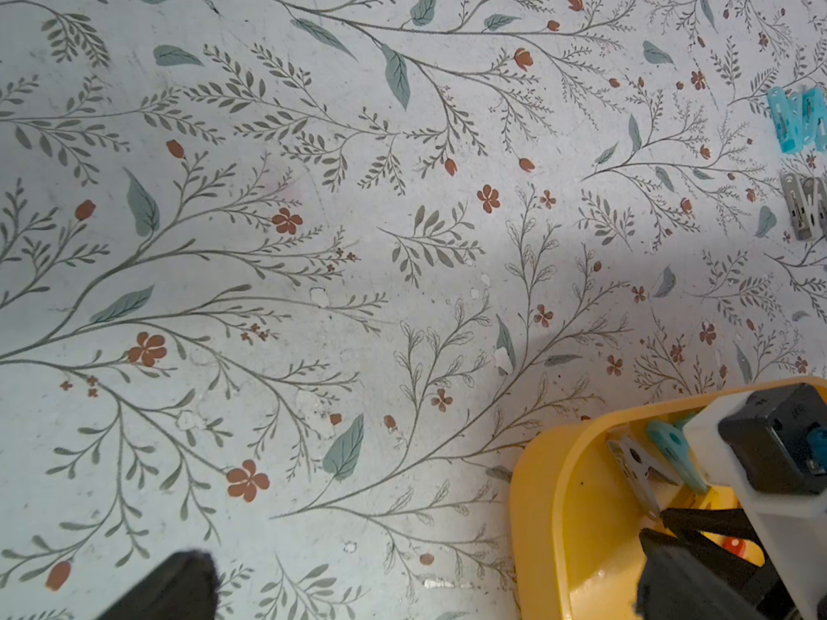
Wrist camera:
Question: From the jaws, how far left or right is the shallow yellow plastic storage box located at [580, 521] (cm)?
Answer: 8.3cm right

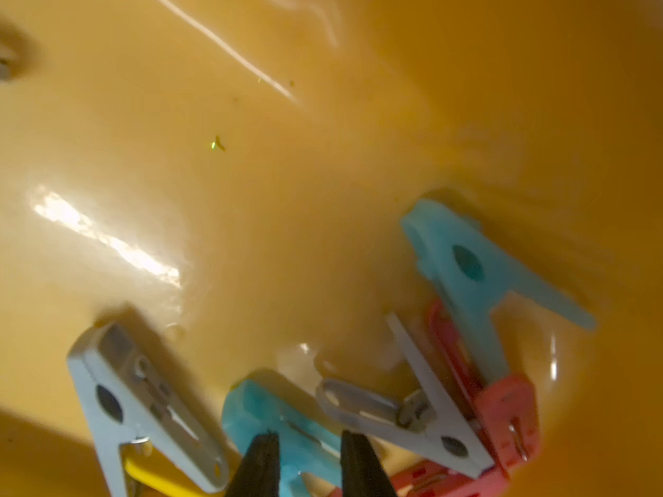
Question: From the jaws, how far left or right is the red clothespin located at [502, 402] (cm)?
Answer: 5.0cm right

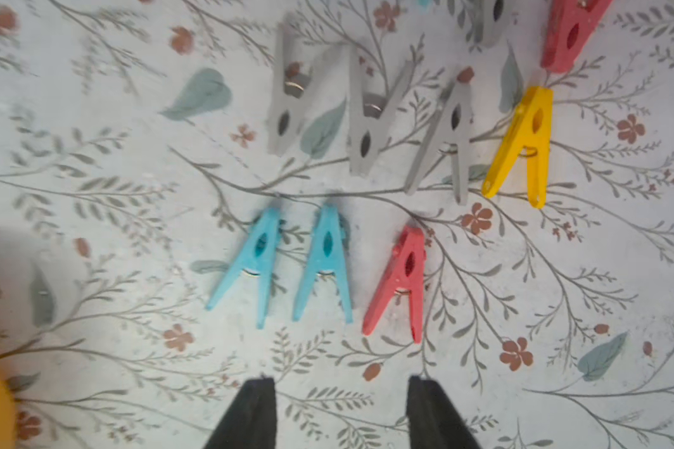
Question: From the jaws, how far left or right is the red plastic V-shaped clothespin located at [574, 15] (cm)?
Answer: 10.9cm right

